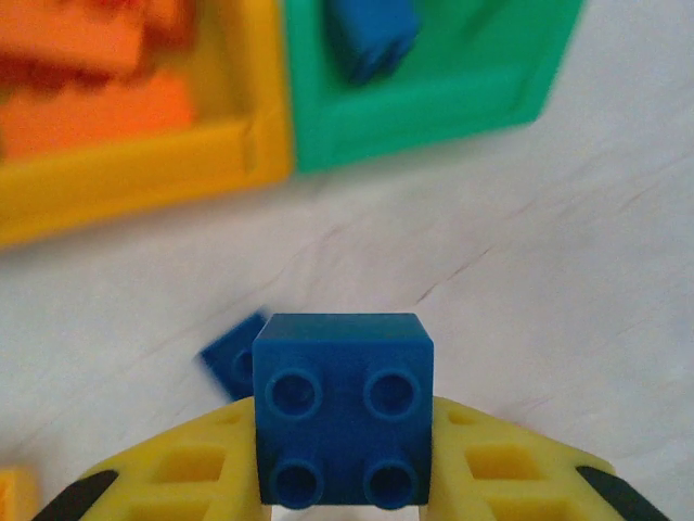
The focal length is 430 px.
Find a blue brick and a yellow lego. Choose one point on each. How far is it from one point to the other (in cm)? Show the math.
Blue brick: at (343, 380), depth ≈ 7.3 cm
Yellow lego: at (17, 482), depth ≈ 15.5 cm
Difference across the image ≈ 13.4 cm
Depth difference = 15.5 - 7.3 = 8.2 cm
Straight-line distance = √(difference across the image² + depth difference²) = √(13.4² + 8.2²) = 15.7 cm
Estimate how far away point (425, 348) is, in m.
0.073
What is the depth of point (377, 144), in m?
0.174
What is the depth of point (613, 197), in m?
0.243
